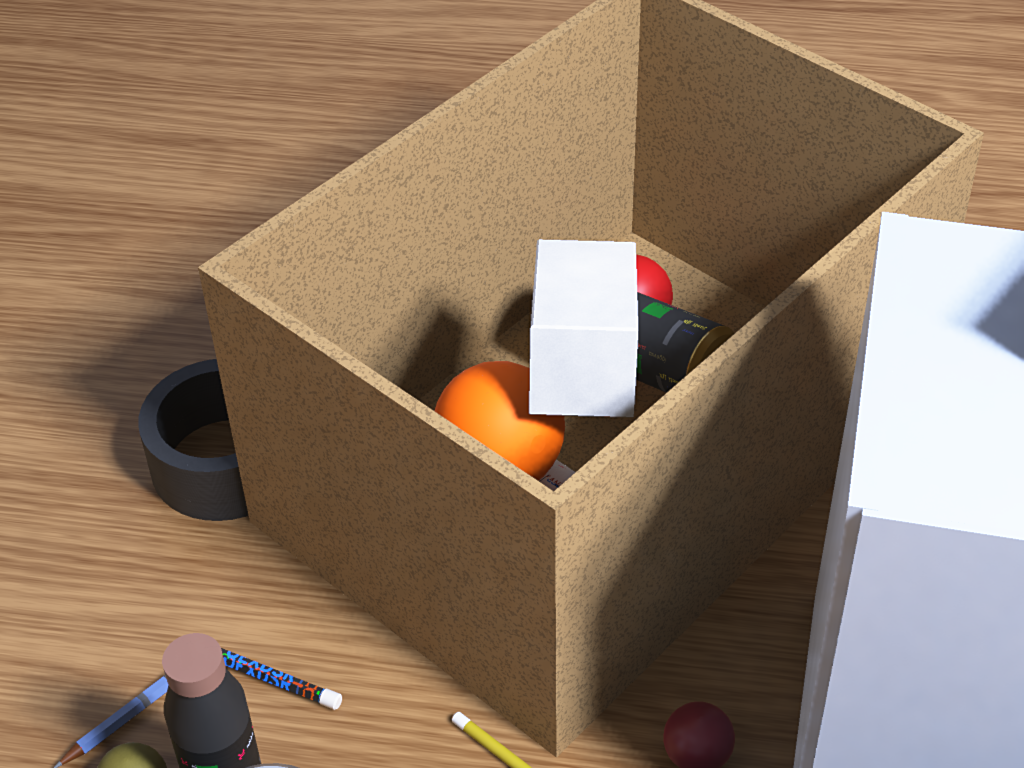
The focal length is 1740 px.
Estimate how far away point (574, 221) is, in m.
1.22
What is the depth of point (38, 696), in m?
1.02
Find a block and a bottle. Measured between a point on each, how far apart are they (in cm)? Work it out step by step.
Block: at (584, 329), depth ~ 92.0 cm
Bottle: at (206, 707), depth ~ 88.0 cm
Gap across the image ~ 27.3 cm
Depth gap = 92.0 - 88.0 = 4.0 cm
Total distance = sqrt(gap across the image**2 + depth gap**2) = sqrt(27.3**2 + 4.0**2) = 27.6 cm
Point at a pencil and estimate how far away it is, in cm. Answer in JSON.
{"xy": [282, 680], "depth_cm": 101.5}
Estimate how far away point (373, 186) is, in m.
1.02
